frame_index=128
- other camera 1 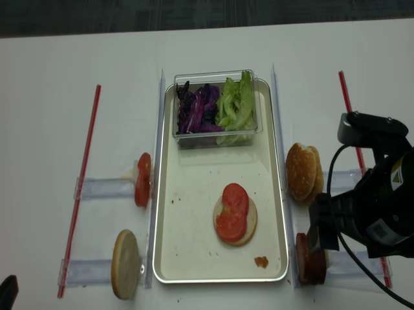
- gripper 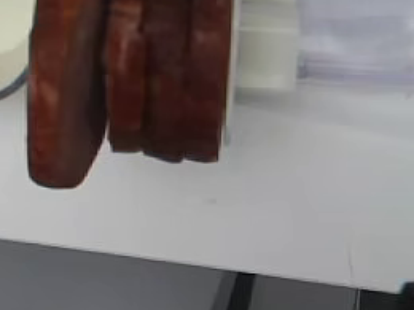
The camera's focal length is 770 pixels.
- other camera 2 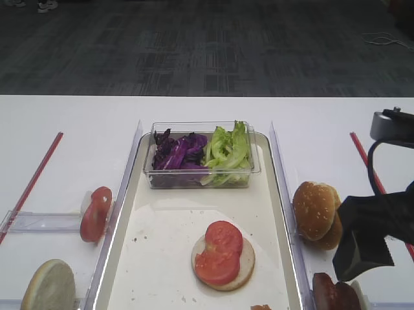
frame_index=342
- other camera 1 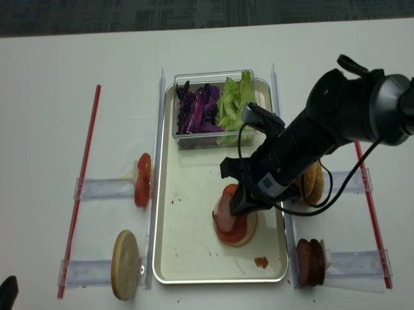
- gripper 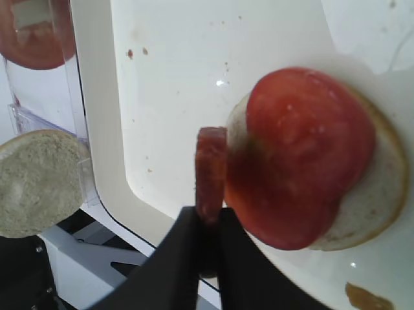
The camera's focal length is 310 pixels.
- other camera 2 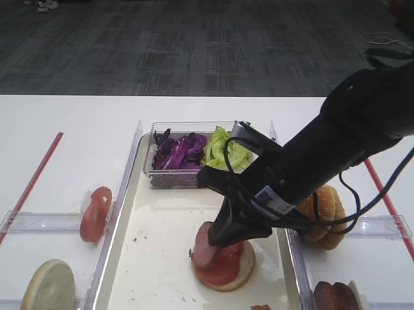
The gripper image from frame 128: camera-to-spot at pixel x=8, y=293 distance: 55.9 cm
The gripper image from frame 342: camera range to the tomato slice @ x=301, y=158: 13.4 cm
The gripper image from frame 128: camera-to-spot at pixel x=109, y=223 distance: 27.8 cm
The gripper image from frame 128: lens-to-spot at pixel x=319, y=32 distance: 24.3 cm
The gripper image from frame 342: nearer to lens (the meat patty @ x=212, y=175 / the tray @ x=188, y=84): the meat patty
